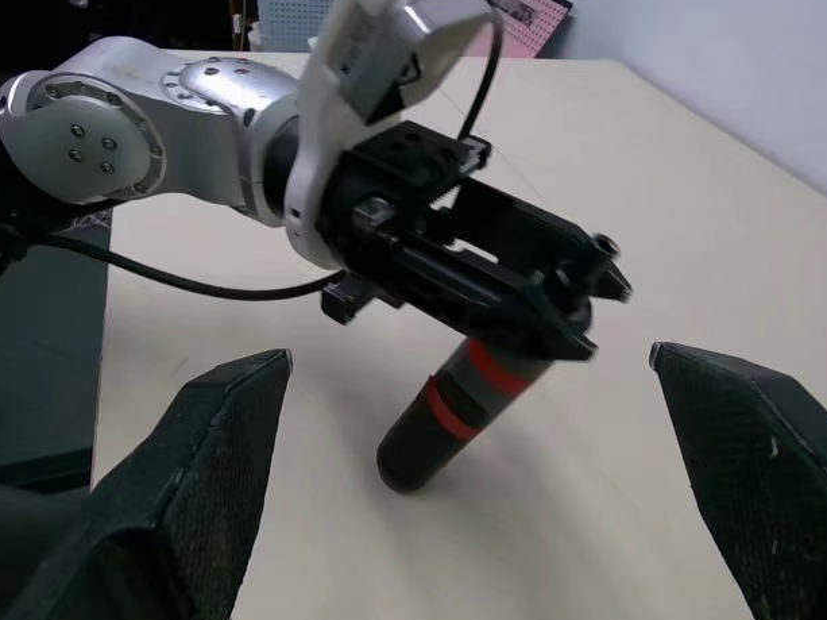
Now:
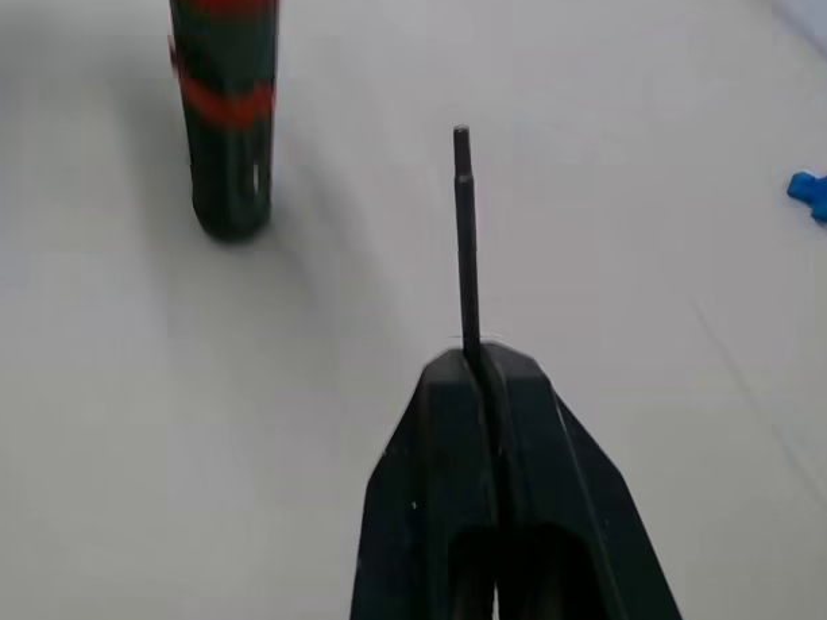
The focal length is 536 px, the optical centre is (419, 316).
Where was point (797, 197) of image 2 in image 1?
out of view
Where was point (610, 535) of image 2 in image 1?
on the gripper
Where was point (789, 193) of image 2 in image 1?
out of view
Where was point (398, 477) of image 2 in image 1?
on the gripper
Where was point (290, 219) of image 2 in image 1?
[473, 477]
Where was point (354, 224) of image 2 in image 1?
[528, 476]
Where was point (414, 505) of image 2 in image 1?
on the gripper
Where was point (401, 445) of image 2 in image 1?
on the gripper
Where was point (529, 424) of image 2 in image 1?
on the gripper
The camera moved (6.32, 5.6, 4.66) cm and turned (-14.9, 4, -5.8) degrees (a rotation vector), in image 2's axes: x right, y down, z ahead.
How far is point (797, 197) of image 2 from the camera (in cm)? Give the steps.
In image 1: out of view, so can't triangulate
Estimated depth: about 36.9 cm
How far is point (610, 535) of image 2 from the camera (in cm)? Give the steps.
In image 1: it moves with the camera, so can't triangulate
Estimated depth: about 5.9 cm
